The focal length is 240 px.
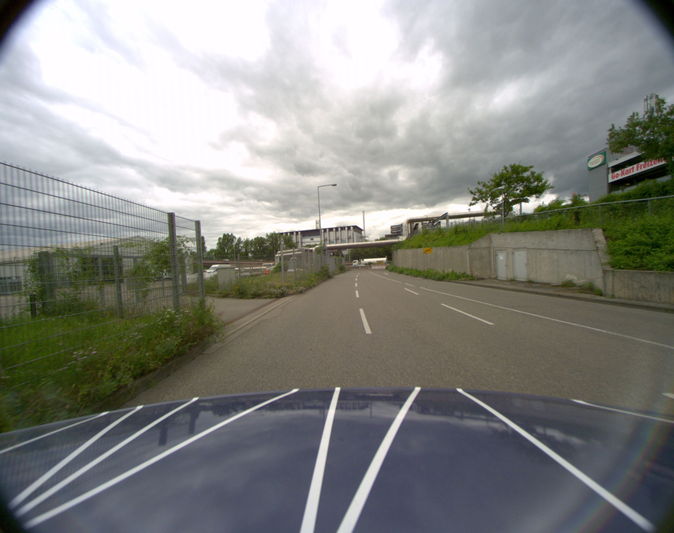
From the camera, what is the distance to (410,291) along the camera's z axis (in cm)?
1273

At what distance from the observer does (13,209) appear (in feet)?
7.95

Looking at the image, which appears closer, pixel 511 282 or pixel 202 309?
pixel 202 309

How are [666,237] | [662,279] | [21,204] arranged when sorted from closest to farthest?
[21,204]
[662,279]
[666,237]

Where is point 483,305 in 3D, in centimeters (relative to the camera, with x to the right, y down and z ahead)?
(513, 128, 837)

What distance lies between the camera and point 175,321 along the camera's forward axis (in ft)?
14.6

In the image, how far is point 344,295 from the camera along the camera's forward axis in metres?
12.9

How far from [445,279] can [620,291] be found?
11.1 meters

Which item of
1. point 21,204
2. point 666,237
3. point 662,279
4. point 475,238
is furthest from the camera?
point 475,238

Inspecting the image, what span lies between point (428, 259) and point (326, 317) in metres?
21.4

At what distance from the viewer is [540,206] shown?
2079 centimetres

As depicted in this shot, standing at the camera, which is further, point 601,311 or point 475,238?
point 475,238

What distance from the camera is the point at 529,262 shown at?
539 inches

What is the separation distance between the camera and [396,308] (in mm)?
8201

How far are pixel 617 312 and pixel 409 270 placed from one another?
2208 cm

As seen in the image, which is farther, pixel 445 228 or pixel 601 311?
pixel 445 228

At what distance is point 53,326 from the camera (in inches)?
150

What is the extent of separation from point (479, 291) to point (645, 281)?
5.34m

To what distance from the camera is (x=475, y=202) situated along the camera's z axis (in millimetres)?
25534

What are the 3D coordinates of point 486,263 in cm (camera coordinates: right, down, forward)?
(1073, -39, 1719)

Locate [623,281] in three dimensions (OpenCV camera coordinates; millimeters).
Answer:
(9424, 416, 7806)

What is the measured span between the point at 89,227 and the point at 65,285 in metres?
5.34

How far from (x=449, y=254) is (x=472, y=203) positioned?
8.74m
